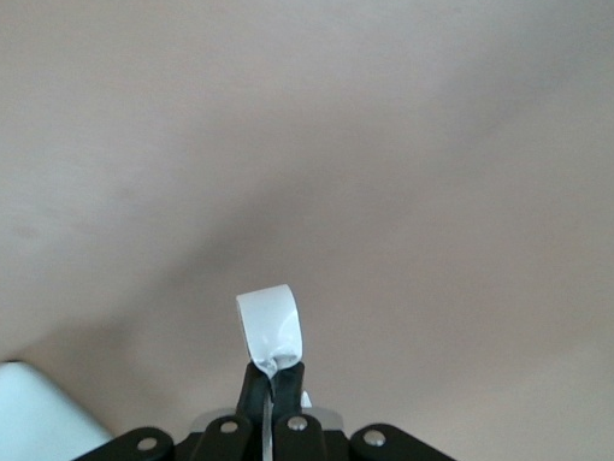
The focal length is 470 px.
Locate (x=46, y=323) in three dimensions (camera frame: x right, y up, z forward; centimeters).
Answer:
(-21.4, -7.6, 38.1)

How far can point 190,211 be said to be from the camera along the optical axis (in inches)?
13.55

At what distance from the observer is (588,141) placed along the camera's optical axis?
1.051 feet

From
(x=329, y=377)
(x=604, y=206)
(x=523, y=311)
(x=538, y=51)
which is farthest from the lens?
(x=329, y=377)

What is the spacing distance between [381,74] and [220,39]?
4.24 inches

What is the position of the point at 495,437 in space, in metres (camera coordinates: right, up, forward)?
(0.169, -0.185, 0.420)

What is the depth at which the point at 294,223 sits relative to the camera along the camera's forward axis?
1.139 ft

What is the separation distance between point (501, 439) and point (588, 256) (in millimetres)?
185

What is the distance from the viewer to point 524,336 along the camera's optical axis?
0.380m

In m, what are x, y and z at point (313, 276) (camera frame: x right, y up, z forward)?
(0.005, -0.035, 0.363)

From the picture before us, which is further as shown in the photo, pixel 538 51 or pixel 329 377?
pixel 329 377

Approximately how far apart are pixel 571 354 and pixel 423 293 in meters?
0.139

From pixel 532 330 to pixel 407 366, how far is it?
105mm

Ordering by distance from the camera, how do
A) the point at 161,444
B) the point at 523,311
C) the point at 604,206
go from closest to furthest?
the point at 161,444, the point at 604,206, the point at 523,311

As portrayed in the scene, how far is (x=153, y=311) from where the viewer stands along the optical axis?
37.6 cm

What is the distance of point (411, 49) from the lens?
300 mm

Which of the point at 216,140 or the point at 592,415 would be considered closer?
the point at 216,140

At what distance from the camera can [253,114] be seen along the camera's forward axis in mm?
318

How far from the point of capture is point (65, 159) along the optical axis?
331 millimetres

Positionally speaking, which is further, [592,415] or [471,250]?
[592,415]

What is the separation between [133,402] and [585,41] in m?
0.446

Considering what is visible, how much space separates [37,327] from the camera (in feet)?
1.256

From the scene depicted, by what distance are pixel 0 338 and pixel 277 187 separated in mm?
269
